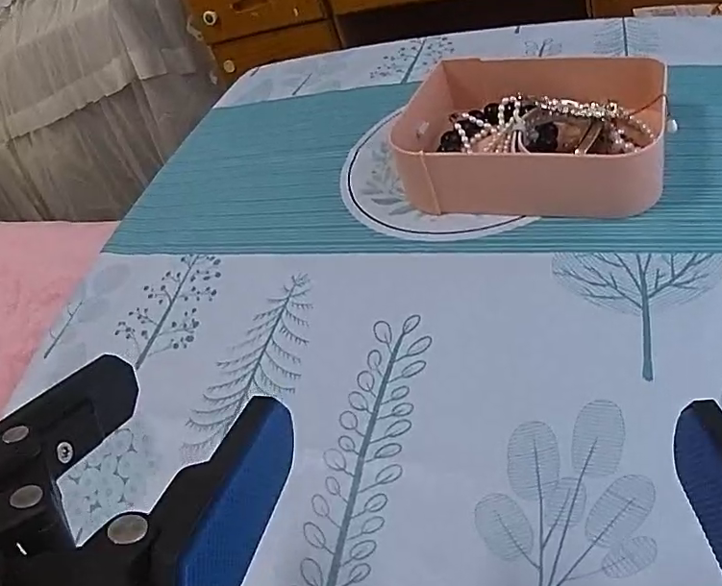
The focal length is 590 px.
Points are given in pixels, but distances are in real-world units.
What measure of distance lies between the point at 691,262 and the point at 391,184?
22.1 centimetres

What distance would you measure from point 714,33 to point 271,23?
0.933 meters

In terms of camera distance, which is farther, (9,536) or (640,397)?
(640,397)

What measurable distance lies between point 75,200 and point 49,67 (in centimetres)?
44.4

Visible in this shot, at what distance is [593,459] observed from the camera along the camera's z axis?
0.775 feet

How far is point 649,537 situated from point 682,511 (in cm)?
1.8

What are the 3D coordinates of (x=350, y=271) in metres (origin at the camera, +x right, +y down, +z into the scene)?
(-0.007, -0.014, 0.376)

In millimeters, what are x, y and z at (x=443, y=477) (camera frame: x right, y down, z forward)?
(35, 85, 258)

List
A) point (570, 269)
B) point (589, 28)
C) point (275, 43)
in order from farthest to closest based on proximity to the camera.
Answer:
point (275, 43) > point (589, 28) > point (570, 269)

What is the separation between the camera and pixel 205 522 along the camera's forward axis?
0.086 metres

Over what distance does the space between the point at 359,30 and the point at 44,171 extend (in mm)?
1108

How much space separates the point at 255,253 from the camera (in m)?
0.427

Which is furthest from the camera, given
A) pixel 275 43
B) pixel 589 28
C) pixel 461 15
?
pixel 275 43

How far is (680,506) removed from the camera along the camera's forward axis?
0.675 feet

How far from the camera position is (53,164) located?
61.84 inches

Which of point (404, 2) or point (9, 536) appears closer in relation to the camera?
point (9, 536)

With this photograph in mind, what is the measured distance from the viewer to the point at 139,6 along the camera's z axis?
3.915 feet

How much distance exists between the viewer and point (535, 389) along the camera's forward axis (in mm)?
271

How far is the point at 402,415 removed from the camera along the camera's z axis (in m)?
0.289

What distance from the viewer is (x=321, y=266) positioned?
38.9cm

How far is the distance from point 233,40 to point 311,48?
7.63 inches

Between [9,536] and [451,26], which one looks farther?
[451,26]

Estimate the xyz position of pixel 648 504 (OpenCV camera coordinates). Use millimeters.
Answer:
(115, 90, 212)
